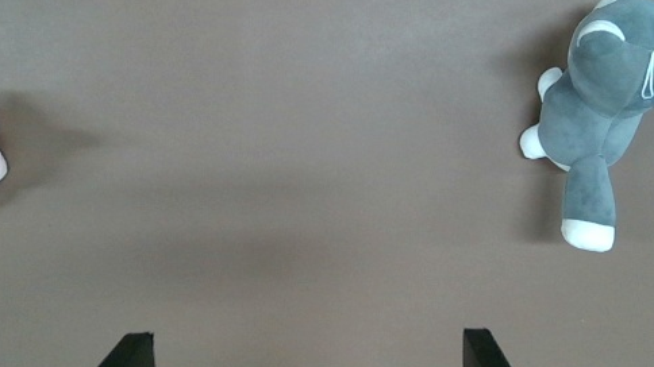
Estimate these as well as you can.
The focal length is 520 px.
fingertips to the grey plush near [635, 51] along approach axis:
12.9 inches.
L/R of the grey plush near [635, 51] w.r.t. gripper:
Right.
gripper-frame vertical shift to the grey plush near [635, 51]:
4.4 inches up.
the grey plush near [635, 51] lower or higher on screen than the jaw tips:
Higher.
